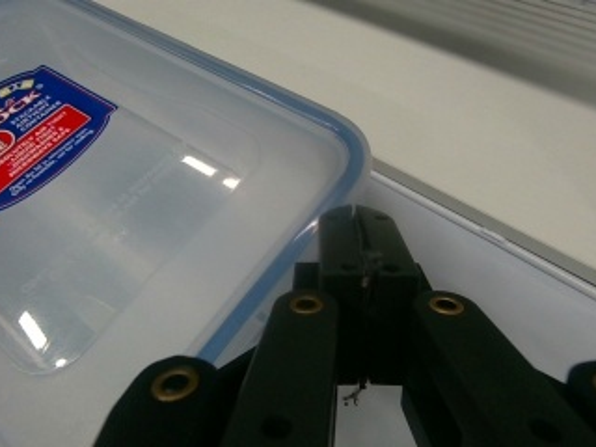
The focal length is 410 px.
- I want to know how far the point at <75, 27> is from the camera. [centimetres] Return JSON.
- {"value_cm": 16.0}
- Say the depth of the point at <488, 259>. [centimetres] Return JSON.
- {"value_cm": 16.7}
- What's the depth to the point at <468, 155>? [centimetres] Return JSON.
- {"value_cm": 18.0}
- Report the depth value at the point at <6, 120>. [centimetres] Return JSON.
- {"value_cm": 13.5}
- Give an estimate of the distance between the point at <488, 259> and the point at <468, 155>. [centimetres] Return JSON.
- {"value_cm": 4.8}
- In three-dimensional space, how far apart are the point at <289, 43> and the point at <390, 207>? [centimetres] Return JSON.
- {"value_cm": 11.4}
